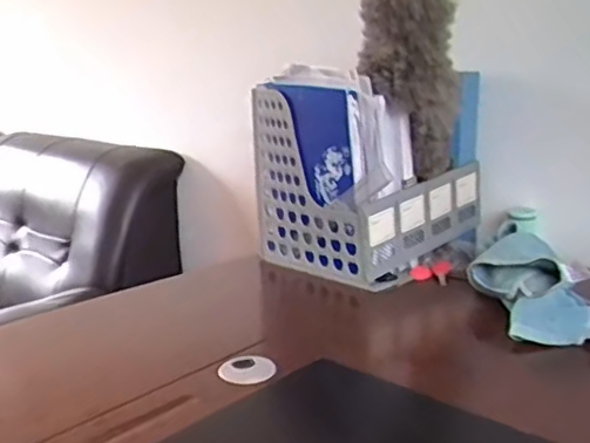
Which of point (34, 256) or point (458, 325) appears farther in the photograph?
point (34, 256)

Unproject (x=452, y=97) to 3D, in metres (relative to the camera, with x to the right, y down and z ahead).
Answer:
(0.248, -0.195, 1.084)

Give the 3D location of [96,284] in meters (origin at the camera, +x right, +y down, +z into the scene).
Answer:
(-0.546, 0.173, 1.905)

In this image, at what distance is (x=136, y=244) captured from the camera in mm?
2012

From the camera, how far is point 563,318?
2.878 ft

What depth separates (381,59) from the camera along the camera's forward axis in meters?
1.051

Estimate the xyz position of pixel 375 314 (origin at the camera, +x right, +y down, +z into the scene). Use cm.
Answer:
(12.8, 14.8, 109.3)

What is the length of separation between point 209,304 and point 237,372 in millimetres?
420

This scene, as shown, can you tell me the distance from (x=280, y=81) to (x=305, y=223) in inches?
9.60

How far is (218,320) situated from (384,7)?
0.613 m

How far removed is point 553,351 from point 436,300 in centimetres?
23.6

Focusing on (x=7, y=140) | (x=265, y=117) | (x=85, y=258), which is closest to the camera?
(x=265, y=117)

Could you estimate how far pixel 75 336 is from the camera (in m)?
1.227

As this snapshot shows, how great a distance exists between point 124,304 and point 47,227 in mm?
948

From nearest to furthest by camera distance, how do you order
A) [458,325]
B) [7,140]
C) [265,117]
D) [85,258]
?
1. [458,325]
2. [265,117]
3. [85,258]
4. [7,140]

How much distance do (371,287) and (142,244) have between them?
41.71 inches

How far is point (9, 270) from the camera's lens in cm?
220.6

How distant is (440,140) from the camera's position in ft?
3.573

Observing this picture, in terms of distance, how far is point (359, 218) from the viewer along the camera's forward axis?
1078 mm

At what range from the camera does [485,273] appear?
3.381 ft

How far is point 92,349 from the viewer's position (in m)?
1.232

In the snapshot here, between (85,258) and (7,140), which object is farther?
(7,140)

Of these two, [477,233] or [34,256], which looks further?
[34,256]
